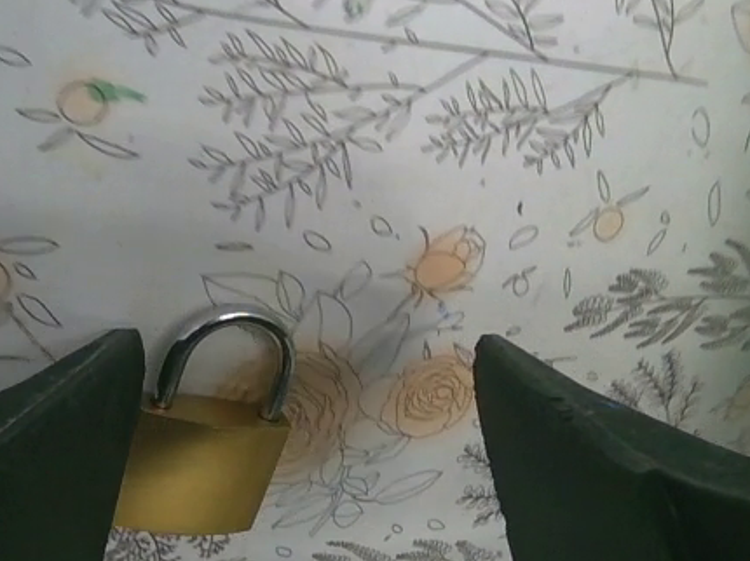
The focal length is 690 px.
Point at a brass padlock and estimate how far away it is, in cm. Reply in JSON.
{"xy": [203, 462], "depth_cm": 15.7}
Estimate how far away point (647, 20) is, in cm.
15.7
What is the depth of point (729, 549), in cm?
5.9
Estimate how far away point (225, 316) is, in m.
0.155
